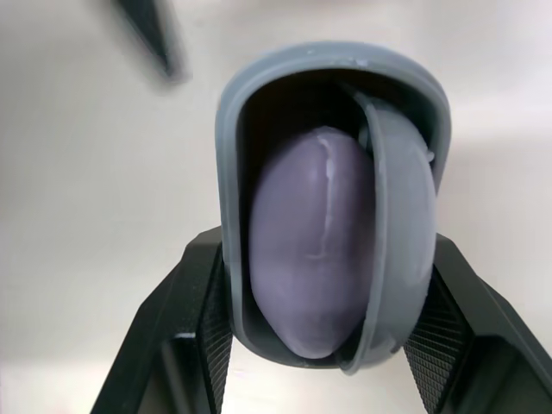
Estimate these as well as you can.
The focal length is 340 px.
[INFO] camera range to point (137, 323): 6.0 centimetres
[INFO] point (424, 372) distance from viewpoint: 7.0 centimetres
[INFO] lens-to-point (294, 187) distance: 5.6 centimetres
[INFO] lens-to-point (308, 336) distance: 6.2 centimetres
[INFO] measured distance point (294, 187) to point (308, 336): 2.8 centimetres
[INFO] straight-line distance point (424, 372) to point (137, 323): 5.8 centimetres
